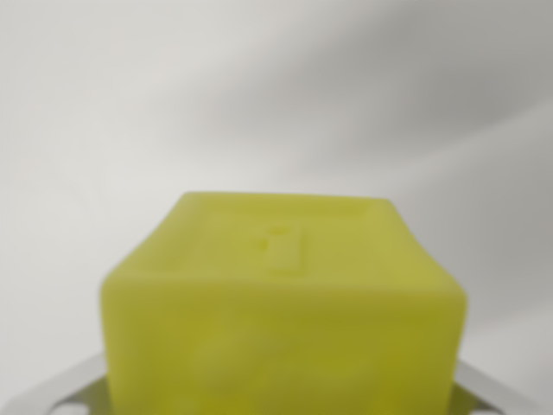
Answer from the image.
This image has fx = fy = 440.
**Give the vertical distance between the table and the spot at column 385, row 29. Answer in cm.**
0.0

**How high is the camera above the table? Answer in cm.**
27.2

